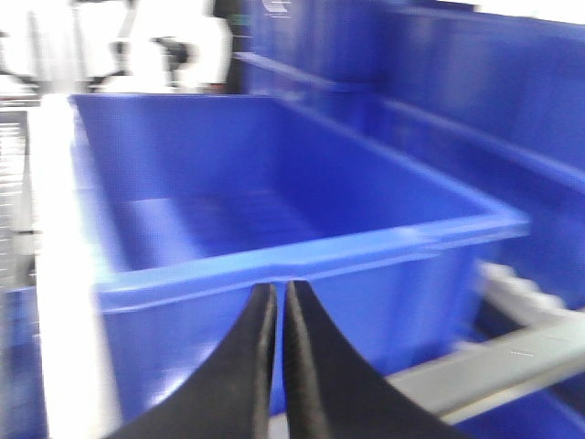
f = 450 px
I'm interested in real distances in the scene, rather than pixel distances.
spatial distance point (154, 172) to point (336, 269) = 47.6 cm
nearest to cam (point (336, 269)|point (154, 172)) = point (336, 269)
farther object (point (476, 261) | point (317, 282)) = point (476, 261)
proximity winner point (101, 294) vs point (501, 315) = point (101, 294)
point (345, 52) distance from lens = 81.1 cm
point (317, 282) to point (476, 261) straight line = 15.8 cm
